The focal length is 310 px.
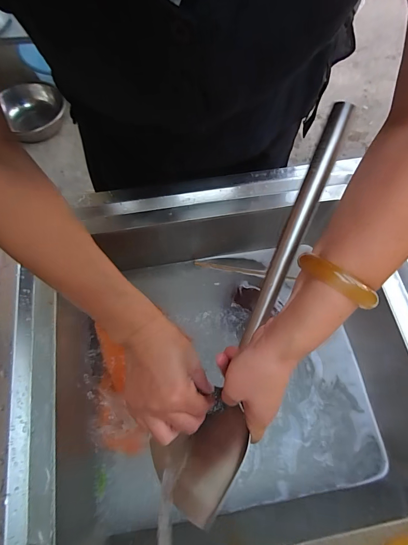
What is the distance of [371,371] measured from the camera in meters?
0.51

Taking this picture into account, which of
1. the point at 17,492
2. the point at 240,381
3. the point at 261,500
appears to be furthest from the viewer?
the point at 261,500

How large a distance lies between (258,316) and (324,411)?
301 millimetres

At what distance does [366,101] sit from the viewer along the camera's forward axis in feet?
5.27

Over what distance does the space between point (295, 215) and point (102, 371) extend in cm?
41.0

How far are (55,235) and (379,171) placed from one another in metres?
0.28

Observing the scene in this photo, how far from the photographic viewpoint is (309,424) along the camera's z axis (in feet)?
1.66

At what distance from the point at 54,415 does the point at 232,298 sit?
33.8cm

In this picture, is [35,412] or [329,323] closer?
[329,323]

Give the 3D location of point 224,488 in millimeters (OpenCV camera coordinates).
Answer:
(20, 207, 301)

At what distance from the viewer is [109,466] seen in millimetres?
477

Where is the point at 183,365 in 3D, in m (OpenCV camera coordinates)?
(-0.020, 0.091, 0.306)

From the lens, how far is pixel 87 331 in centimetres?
53.9

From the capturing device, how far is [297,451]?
19.26 inches

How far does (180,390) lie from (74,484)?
23.4 centimetres

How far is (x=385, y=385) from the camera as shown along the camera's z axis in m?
0.48

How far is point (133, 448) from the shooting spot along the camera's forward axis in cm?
47.9

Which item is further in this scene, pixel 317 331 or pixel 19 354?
pixel 19 354

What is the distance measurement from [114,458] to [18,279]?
1.009ft

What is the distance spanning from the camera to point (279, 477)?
471 millimetres

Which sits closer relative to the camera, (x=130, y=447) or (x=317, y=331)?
(x=317, y=331)

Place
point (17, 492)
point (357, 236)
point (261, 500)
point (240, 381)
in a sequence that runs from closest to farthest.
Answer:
point (357, 236)
point (240, 381)
point (17, 492)
point (261, 500)

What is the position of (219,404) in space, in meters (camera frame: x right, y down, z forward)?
(0.017, 0.148, 0.351)
